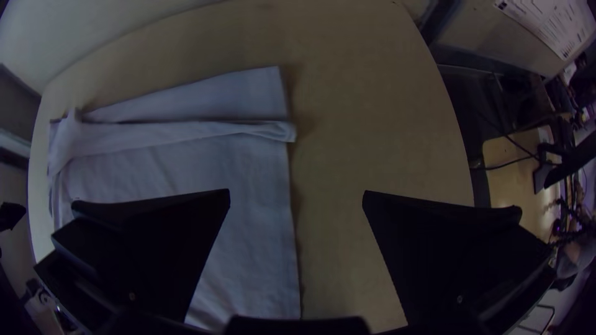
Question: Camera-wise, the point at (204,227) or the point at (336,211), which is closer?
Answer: The point at (204,227).

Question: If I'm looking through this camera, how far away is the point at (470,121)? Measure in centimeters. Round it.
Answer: 125 centimeters.

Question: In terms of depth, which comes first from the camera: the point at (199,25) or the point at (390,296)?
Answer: The point at (390,296).

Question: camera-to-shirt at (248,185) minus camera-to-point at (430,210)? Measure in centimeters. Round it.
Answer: 20 centimeters.

